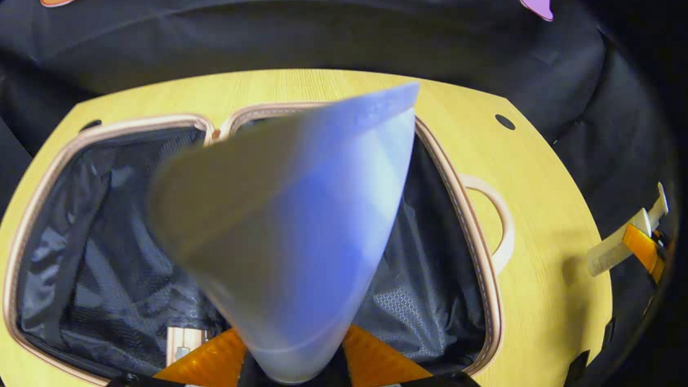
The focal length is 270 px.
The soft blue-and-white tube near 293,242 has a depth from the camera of 9 cm.
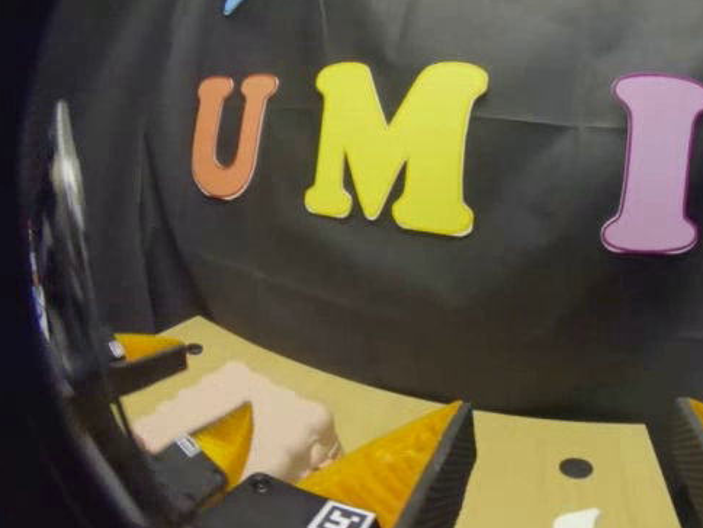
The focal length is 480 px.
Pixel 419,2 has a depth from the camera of 75 cm.
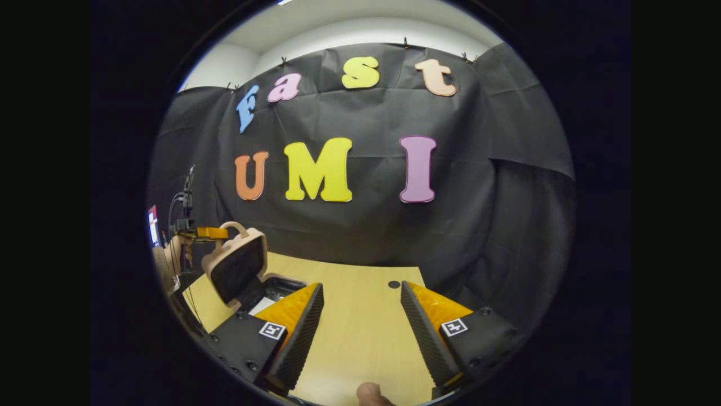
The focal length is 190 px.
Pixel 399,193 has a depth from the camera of 77 cm.
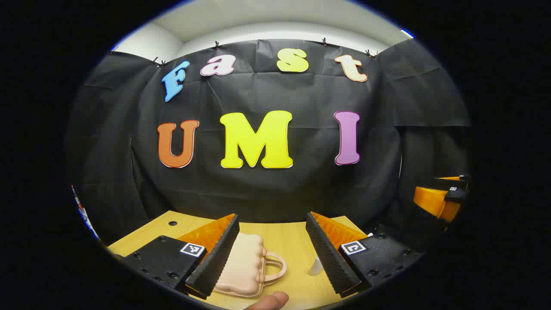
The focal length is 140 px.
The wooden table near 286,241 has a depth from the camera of 47 cm.
